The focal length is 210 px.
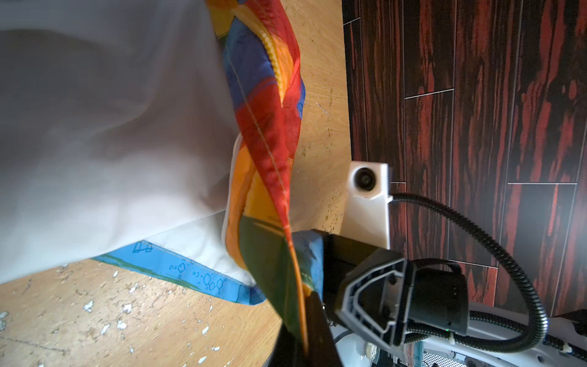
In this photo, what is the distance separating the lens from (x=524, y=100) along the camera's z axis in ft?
1.49

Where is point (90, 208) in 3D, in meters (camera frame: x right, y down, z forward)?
(-0.147, 0.014, 0.143)

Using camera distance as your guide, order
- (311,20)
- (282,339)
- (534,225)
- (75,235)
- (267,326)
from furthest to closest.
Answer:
(534,225), (311,20), (267,326), (75,235), (282,339)

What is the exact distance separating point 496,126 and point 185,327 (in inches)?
27.45

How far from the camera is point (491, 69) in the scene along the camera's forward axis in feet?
1.54

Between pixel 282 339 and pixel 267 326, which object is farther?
pixel 267 326

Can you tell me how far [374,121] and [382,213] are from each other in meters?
0.51

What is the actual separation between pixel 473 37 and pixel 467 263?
0.55m

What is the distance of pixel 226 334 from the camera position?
25.6 cm

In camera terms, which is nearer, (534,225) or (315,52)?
(315,52)

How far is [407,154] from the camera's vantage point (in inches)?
23.75

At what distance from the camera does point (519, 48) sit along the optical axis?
0.44m

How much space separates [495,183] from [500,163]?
0.155ft

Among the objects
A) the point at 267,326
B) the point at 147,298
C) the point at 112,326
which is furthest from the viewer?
the point at 267,326

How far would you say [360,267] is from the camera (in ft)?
0.49

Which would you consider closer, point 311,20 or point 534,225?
point 311,20

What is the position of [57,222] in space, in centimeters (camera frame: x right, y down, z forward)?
(-15.6, 2.1, 13.1)

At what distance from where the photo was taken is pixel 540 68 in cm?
43.0

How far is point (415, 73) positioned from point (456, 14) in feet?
0.42

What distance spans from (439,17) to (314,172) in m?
0.47

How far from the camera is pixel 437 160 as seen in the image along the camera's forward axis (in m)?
0.57

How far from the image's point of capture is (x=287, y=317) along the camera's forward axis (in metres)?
0.07

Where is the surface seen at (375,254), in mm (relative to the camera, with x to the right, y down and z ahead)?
(61, 53, 171)
